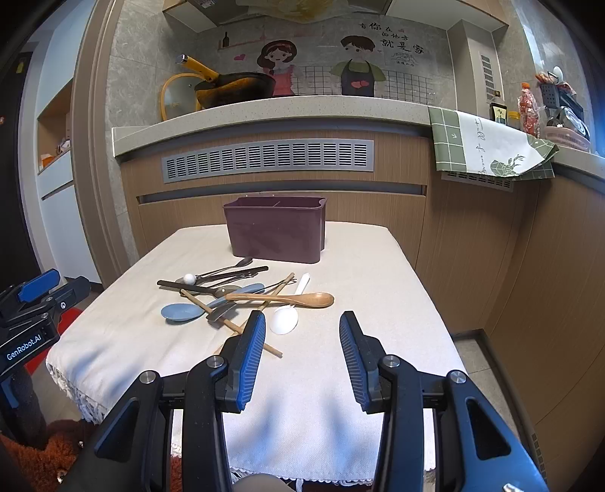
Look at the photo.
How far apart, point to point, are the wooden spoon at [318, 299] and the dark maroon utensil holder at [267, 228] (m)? The distance is about 0.167 metres.
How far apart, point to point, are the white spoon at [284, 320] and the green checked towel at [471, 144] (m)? The distance is about 0.598 metres.
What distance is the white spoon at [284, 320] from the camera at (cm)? 28.8 centimetres or so.
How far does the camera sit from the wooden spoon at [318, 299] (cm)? I'd estimate 31.5 centimetres.
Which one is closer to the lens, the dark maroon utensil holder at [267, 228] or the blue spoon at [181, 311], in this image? The blue spoon is in front.
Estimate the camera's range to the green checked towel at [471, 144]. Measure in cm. 42.3 centimetres.
